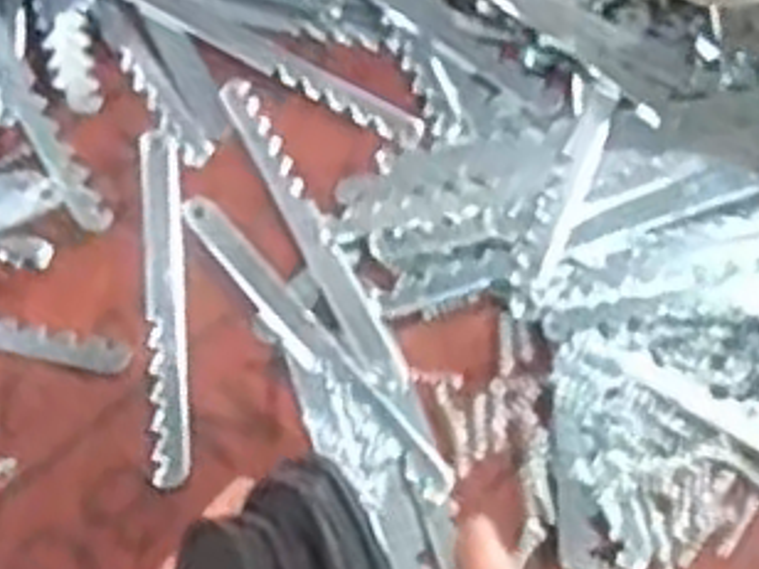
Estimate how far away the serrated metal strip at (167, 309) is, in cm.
52.1
